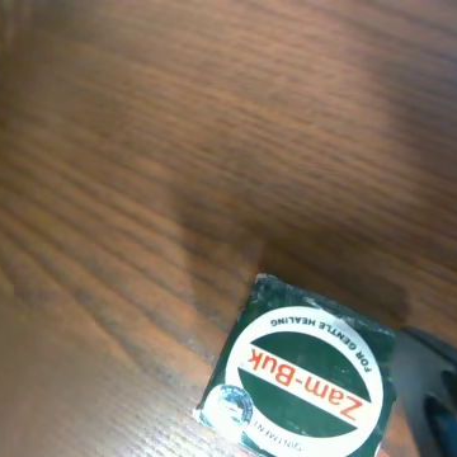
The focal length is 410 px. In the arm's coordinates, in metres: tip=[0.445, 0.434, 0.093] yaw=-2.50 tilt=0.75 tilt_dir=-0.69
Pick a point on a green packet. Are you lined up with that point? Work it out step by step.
Green packet: pixel (298, 395)
Going straight down, the gripper lands at: (212, 367)
Offset right in the picture ≈ 0.033 m
Offset up in the picture ≈ -0.010 m
Picture right, in the arm's axes = (cos(yaw), sin(yaw)) = (cos(-2.50), sin(-2.50)) = (-0.801, -0.598)
Picture up, in the arm's axes = (-sin(yaw), cos(yaw)) = (0.598, -0.801)
Move = offset right * picture right + offset up * picture up = 0.033 * (-0.801, -0.598) + (-0.010) * (0.598, -0.801) = (-0.032, -0.012) m
New position = tip + move = (0.445, 0.434) + (-0.032, -0.012) = (0.413, 0.422) m
Length of the move = sqrt((-0.032)^2 + (-0.012)^2) = 0.034 m
Lined up (within 0.02 m)? 0.034 >= 0.02, so no
